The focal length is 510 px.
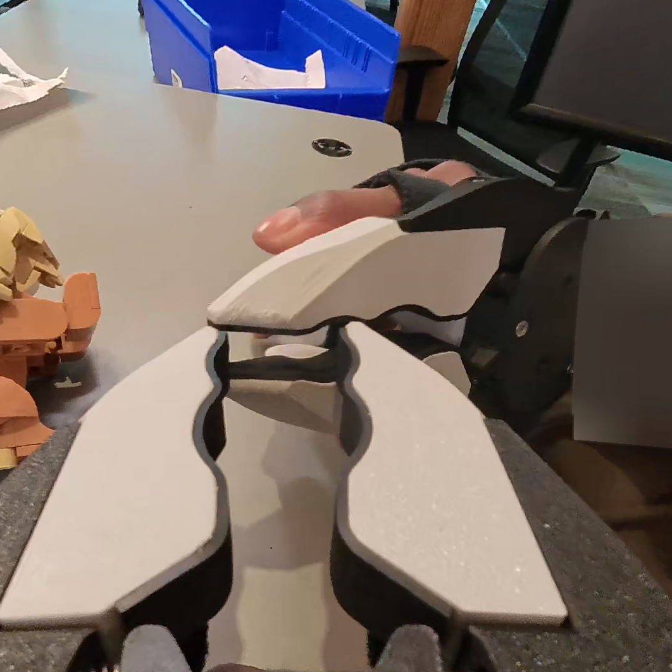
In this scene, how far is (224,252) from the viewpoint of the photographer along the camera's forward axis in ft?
1.04

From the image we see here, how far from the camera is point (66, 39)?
0.74m

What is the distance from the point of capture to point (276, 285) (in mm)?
130

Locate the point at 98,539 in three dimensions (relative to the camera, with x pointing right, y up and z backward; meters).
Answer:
(-0.034, -0.029, -0.067)

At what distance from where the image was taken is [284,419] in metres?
0.15

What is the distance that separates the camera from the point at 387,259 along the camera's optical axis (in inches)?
5.56

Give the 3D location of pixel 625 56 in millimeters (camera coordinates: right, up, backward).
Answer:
(336, 331, -674)

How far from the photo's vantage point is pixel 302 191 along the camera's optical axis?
39.0 centimetres

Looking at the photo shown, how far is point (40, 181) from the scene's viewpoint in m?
0.33

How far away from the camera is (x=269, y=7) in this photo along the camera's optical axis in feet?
2.42

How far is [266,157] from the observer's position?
0.42 m

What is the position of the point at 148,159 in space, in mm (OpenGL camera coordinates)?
(-145, 131, -379)
